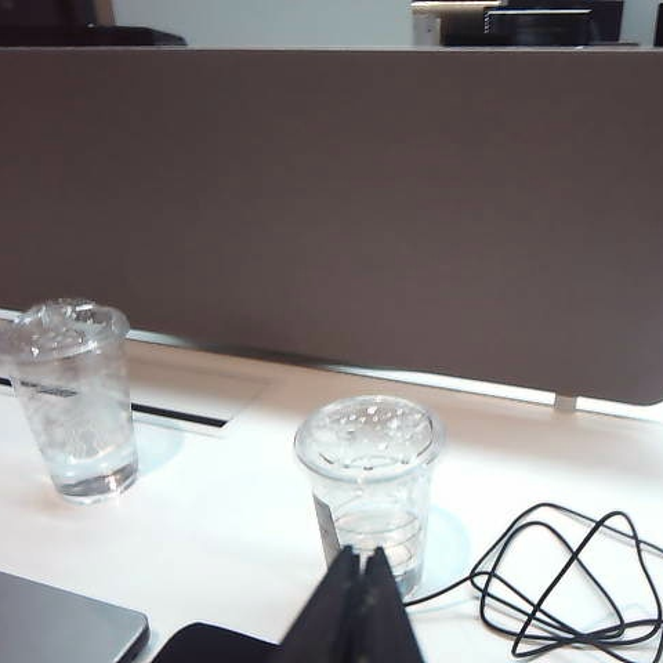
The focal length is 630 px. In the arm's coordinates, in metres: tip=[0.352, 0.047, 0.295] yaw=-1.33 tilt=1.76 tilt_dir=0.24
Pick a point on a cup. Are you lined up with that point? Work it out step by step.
Cup: at (369, 449)
Where the gripper would land, going straight down: below the image
Offset right in the image ≈ -0.027 m
Offset up in the image ≈ 0.256 m
Image right, in the arm's axes = (cos(yaw), sin(yaw)) = (cos(-1.33), sin(-1.33)) = (0.238, -0.971)
Image up, in the arm's axes = (-sin(yaw), cos(yaw)) = (0.971, 0.238)
Move = offset right × image right + offset up × image up = -0.027 × (0.238, -0.971) + 0.256 × (0.971, 0.238) = (0.242, 0.087) m
New position = tip + move = (0.352, 0.047) + (0.242, 0.087) = (0.594, 0.134) m
Length of the move = √(0.242² + 0.087²) = 0.257 m
Lined up (within 0.02 m)? 0.257 ≥ 0.02, so no
